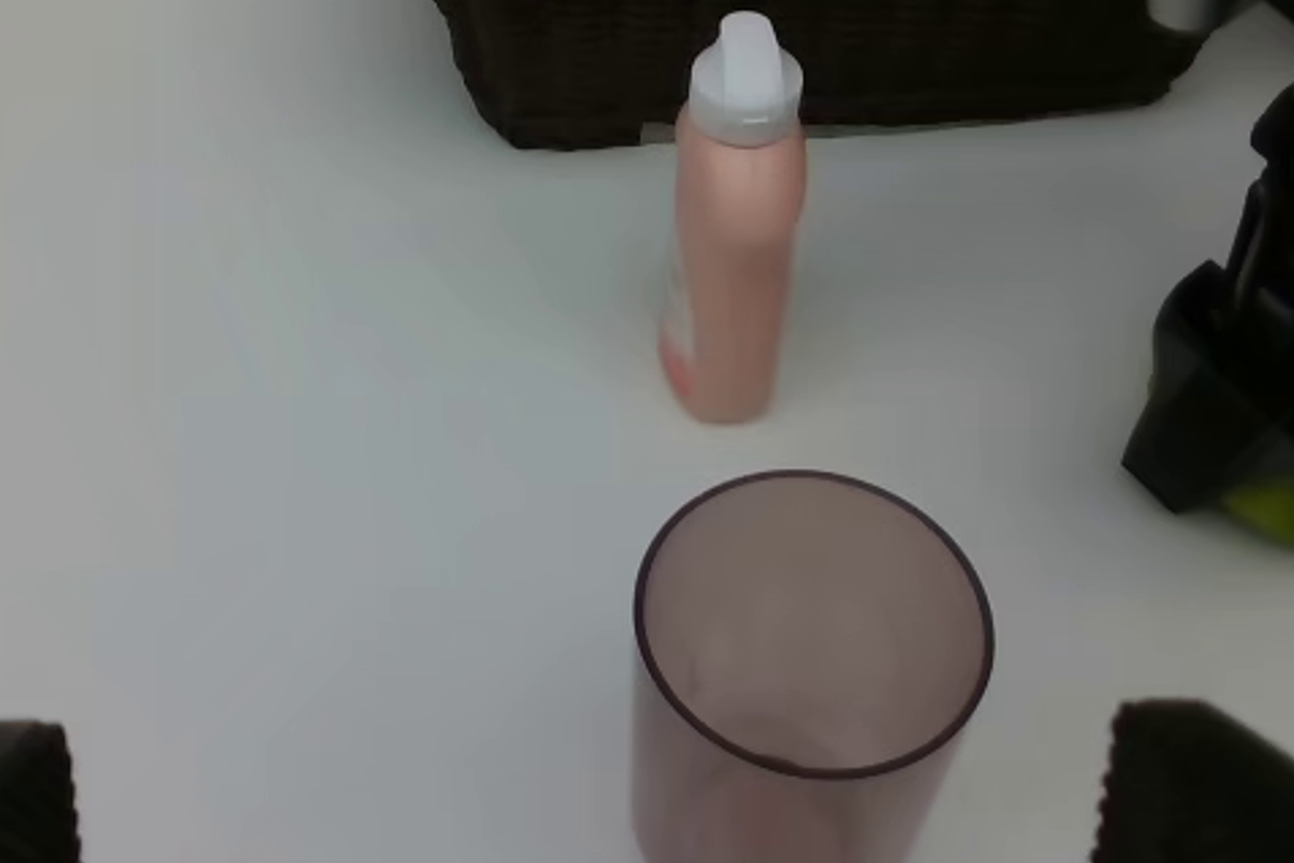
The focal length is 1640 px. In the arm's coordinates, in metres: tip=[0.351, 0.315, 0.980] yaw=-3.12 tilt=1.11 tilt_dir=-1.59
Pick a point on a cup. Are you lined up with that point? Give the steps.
Cup: pixel (812, 693)
Going straight down, the gripper lands: below the picture
Gap right in the picture ≈ 0.079 m
Gap up in the picture ≈ 0.133 m
Picture right, in the arm's axes = (cos(yaw), sin(yaw)) = (cos(-3.12), sin(-3.12)) = (-1.000, -0.022)
Picture up, in the arm's axes = (-sin(yaw), cos(yaw)) = (0.022, -1.000)
Move = gap right · picture right + gap up · picture up = 0.079 · (-1.000, -0.022) + 0.133 · (0.022, -1.000) = (-0.076, -0.135) m
Target = tip + move = (0.351, 0.315) + (-0.076, -0.135) = (0.275, 0.180) m
Distance to move = √((-0.076)² + (-0.135)²) = 0.155 m
Lined up (within 0.02 m)? 0.155 ≥ 0.02, so no
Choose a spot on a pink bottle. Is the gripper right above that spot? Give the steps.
Pink bottle: pixel (741, 245)
Going straight down, the gripper lands: below the picture
Gap right in the picture ≈ 0.064 m
Gap up in the picture ≈ 0.237 m
Picture right, in the arm's axes = (cos(yaw), sin(yaw)) = (cos(-3.12), sin(-3.12)) = (-1.000, -0.022)
Picture up, in the arm's axes = (-sin(yaw), cos(yaw)) = (0.022, -1.000)
Move = gap right · picture right + gap up · picture up = 0.064 · (-1.000, -0.022) + 0.237 · (0.022, -1.000) = (-0.059, -0.238) m
Target = tip + move = (0.351, 0.315) + (-0.059, -0.238) = (0.292, 0.077) m
Distance to move = √((-0.059)² + (-0.238)²) = 0.245 m
Lined up (within 0.02 m)? 0.245 ≥ 0.02, so no
